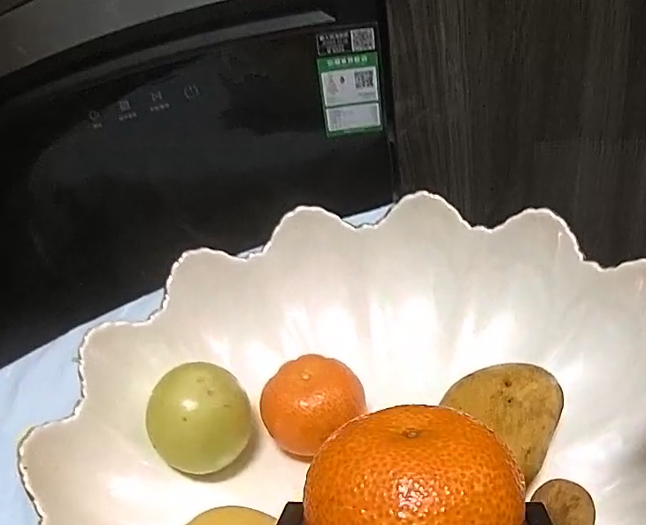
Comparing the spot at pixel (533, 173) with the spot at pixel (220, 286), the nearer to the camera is the spot at pixel (220, 286).
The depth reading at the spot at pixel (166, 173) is 44.4 centimetres.
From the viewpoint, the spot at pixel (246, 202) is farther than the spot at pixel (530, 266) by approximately 21.5 centimetres.
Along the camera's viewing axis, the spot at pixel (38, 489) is 17.9 centimetres out.
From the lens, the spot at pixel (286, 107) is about 41.5 centimetres away.
